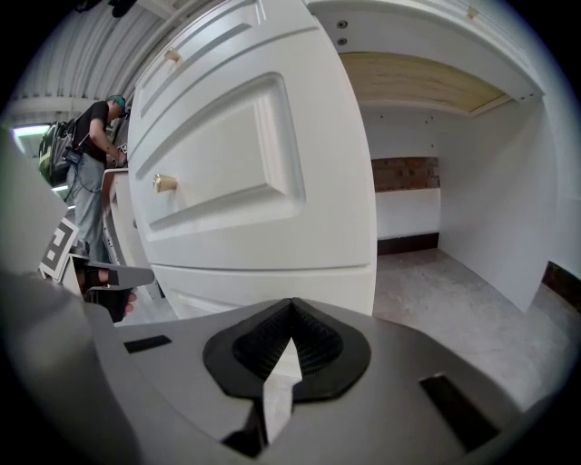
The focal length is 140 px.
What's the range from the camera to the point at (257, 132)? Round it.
4 inches
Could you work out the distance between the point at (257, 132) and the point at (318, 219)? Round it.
3 inches
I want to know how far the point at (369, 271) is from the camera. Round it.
4 inches
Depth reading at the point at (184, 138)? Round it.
4 inches
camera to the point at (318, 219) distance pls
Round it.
4 inches
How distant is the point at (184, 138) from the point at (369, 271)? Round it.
9 inches
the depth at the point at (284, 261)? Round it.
5 inches
